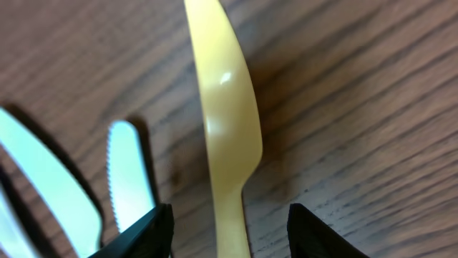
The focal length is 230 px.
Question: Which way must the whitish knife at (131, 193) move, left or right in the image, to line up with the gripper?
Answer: Right

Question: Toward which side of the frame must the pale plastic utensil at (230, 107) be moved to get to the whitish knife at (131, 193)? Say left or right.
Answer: Left

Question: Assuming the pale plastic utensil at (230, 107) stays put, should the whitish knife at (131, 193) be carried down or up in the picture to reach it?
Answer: Up

